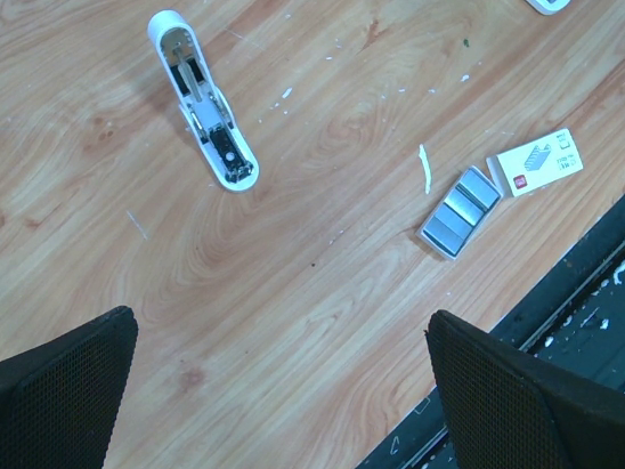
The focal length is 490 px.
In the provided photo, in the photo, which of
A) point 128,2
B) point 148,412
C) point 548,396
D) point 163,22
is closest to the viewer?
point 548,396

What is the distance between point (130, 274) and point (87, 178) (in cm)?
6.8

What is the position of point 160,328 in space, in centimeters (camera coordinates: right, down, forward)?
(-9.8, 6.0, 30.8)

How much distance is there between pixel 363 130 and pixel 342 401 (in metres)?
0.181

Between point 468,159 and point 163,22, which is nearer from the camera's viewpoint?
point 163,22

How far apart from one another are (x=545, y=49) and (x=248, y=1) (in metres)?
0.214

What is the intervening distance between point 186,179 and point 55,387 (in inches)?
9.39

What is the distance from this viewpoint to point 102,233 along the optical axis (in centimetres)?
30.8

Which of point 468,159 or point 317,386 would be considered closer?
point 317,386

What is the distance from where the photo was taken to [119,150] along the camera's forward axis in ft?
1.035

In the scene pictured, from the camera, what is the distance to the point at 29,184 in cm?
30.5

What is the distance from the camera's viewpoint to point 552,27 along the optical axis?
36.8 cm

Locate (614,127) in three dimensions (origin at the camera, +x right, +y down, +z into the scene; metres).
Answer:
(0.215, -0.076, 0.366)

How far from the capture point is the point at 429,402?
329mm

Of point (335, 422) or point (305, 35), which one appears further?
point (305, 35)

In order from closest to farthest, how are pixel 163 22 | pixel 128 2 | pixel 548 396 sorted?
1. pixel 548 396
2. pixel 163 22
3. pixel 128 2

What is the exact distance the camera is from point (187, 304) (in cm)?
31.2

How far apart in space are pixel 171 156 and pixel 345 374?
0.182 meters

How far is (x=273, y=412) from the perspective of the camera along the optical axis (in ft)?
1.024

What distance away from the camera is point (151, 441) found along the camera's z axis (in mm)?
300

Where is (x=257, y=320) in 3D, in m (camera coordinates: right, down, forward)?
(-0.036, 0.056, 0.317)

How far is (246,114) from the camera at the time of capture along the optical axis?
1.082 feet

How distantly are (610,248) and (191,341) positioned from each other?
301 millimetres
